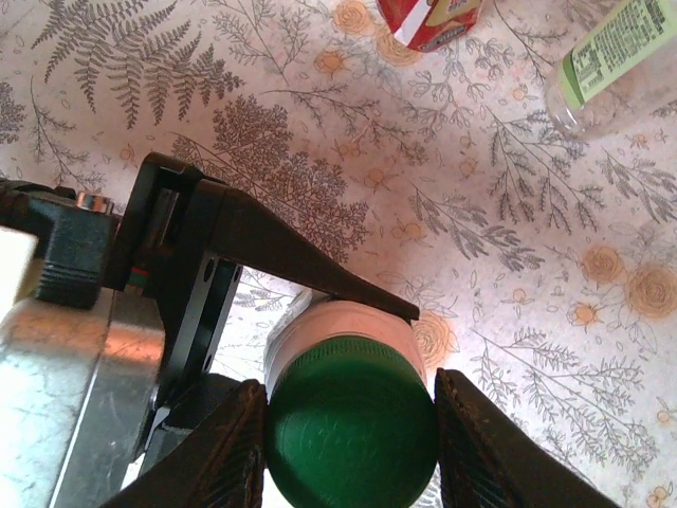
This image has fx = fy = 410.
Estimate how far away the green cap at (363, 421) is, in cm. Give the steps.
Actual size ≈ 3.7 cm
Edge pixels: (266, 421), (436, 421)
Size in the image = 436 - 266 = 170 px
Distance = focal length * actual size / size in the image = 410 * 3.7 / 170 = 8.9 cm
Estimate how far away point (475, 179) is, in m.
0.298
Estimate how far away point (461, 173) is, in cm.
29.8
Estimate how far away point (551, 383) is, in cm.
28.8
